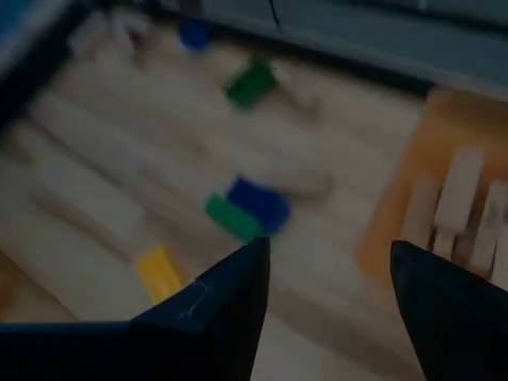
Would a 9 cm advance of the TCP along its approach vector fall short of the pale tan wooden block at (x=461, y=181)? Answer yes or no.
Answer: yes
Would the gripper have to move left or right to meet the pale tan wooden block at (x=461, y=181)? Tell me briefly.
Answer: The pale tan wooden block at (x=461, y=181)? right.
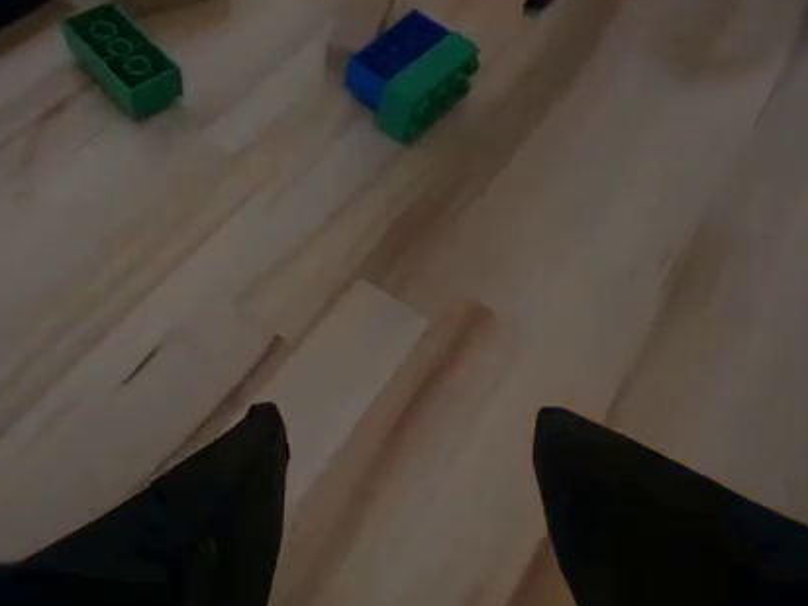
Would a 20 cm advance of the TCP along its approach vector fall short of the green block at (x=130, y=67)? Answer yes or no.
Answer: yes
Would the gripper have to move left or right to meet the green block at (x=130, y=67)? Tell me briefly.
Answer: The green block at (x=130, y=67)? left.
